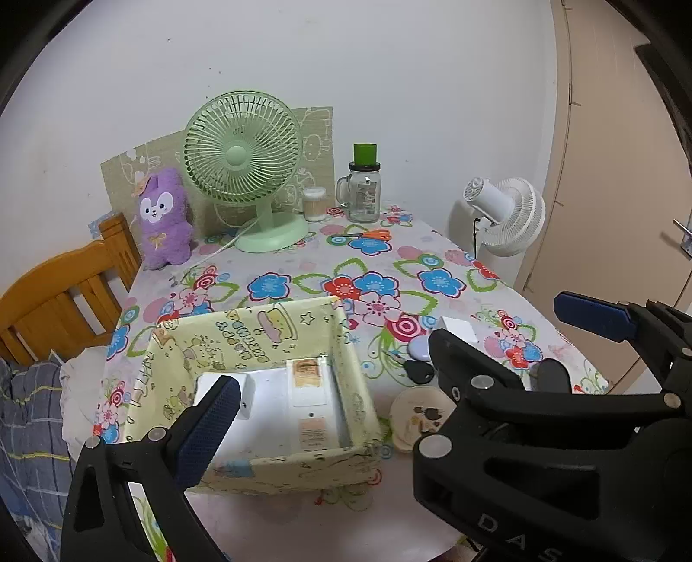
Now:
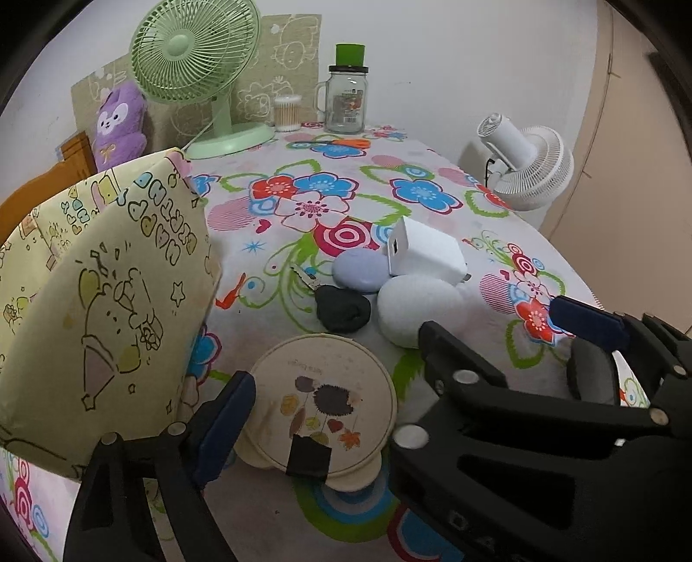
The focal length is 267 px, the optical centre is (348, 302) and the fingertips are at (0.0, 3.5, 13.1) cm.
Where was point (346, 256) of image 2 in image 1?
[413, 342]
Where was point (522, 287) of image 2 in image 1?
[508, 340]
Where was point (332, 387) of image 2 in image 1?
[430, 409]
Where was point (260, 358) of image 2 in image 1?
[391, 404]
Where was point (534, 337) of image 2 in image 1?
[516, 367]
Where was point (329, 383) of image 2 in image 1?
[429, 407]
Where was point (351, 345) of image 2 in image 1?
[431, 389]
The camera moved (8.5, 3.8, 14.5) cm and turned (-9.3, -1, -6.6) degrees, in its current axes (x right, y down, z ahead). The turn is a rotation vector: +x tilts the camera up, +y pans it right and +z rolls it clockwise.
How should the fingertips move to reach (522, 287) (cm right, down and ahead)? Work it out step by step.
In image 1: (508, 340)
Lens distortion: too large to triangulate
Estimated depth ≈ 18.4 cm
Right of the camera ≈ 14.2 cm
Down from the camera ≈ -1.2 cm
From the fingertips = (right, down, depth) − fingertips = (14.2, -1.2, 18.4) − (0.0, 3.5, 13.1) = (14.2, -4.7, 5.3) cm
Would the fingertips close on that exact spot? no
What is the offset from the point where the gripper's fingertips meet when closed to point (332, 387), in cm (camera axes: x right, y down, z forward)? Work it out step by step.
In image 1: (430, 409)
Lens distortion: too large to triangulate
Estimated depth ≈ 12.1 cm
Right of the camera ≈ -0.8 cm
Down from the camera ≈ 4.0 cm
From the fingertips = (right, down, depth) − fingertips = (-0.8, 4.0, 12.1) − (0.0, 3.5, 13.1) = (-0.8, 0.5, -1.0) cm
Would the fingertips close on that exact spot? yes
